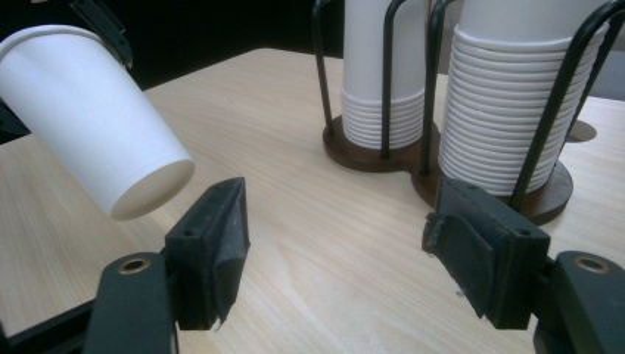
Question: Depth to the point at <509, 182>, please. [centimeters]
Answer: 20.6 centimeters

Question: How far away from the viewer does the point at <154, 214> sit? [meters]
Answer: 0.266 meters

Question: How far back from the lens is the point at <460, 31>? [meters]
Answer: 0.191 meters

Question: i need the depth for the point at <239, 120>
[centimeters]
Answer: 39.0 centimeters

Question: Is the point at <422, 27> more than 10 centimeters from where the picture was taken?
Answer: yes

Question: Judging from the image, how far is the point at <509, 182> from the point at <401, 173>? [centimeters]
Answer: 8.1 centimeters

